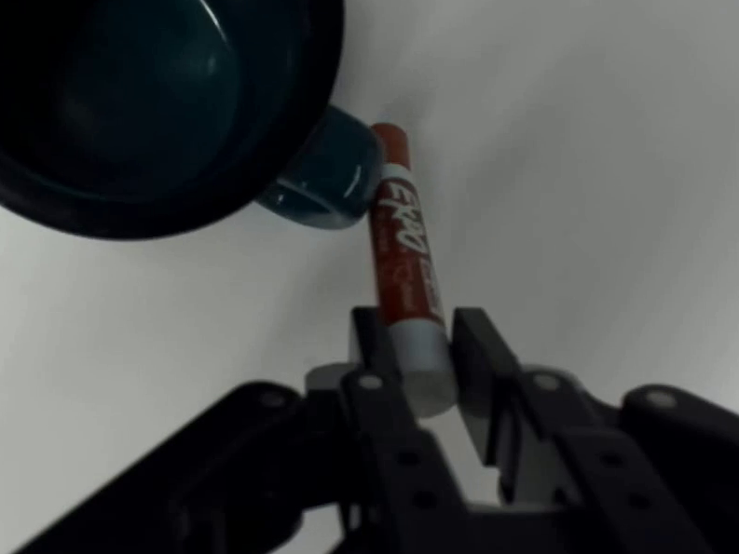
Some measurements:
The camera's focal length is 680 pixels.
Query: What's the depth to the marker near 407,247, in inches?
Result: Roughly 7.8 inches
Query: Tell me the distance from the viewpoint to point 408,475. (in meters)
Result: Roughly 0.095 meters
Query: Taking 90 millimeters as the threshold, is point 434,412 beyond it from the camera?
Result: Yes
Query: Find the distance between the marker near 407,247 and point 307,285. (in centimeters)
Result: Roughly 8.0 centimeters
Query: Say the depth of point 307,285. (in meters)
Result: Roughly 0.268 meters
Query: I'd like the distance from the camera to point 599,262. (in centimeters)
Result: Roughly 31.6 centimeters
